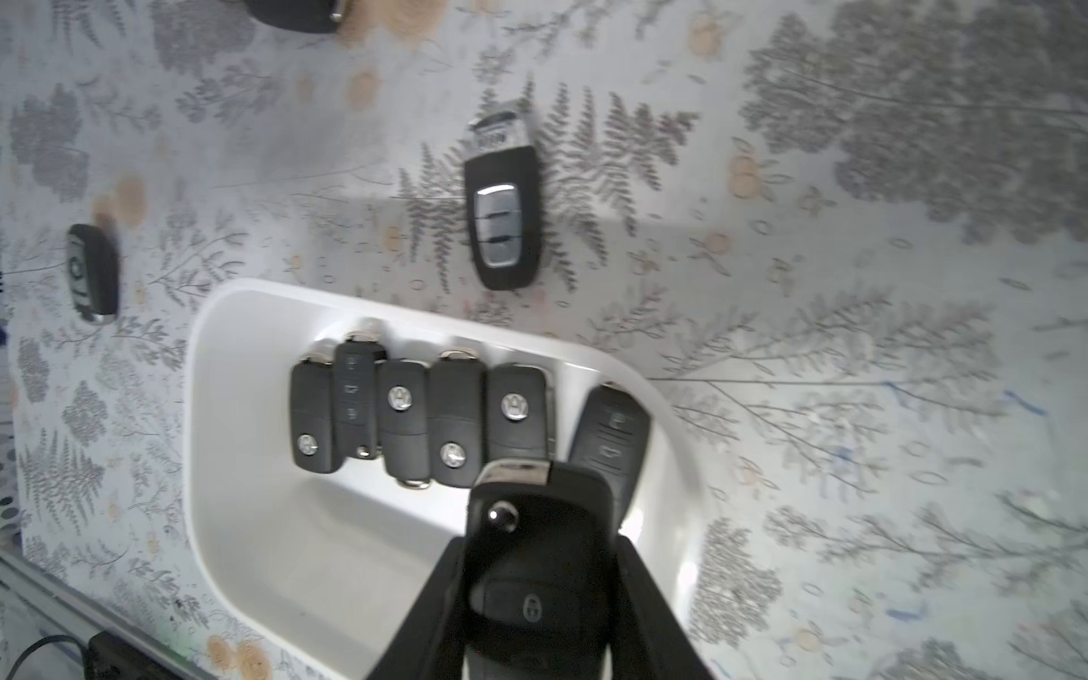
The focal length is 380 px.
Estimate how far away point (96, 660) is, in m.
0.36
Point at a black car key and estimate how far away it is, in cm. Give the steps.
Position in the image: (613, 423)
Edges: (571, 445), (641, 467)
Size in pixels = sqrt((641 - 571)**2 + (467 - 445)**2) = 73 px
Real size ~ 3.2 cm
Depth = focal length * real size / size in pixels = 380 * 3.2 / 73 = 16.7 cm
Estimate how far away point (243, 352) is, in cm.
20.6
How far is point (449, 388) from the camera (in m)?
0.20
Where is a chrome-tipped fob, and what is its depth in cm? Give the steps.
Position in the image: (315, 451)
Edges: (305, 359), (320, 472)
Size in pixels = sqrt((320 - 305)**2 + (472 - 359)**2) = 114 px
Real size ~ 6.5 cm
Depth = focal length * real size / size in pixels = 380 * 6.5 / 114 = 21.7 cm
